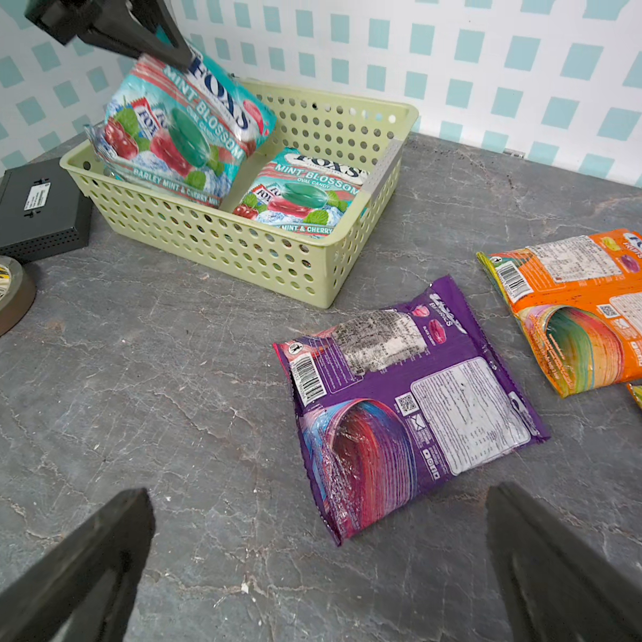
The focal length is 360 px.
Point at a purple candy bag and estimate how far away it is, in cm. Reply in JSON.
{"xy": [412, 406], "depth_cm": 23.9}
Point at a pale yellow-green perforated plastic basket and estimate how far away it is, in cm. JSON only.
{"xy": [351, 130], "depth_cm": 41.6}
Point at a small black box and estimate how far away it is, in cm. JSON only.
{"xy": [38, 223], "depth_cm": 38.8}
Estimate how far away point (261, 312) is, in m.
0.329
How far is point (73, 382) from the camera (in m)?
0.297
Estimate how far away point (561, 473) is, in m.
0.234
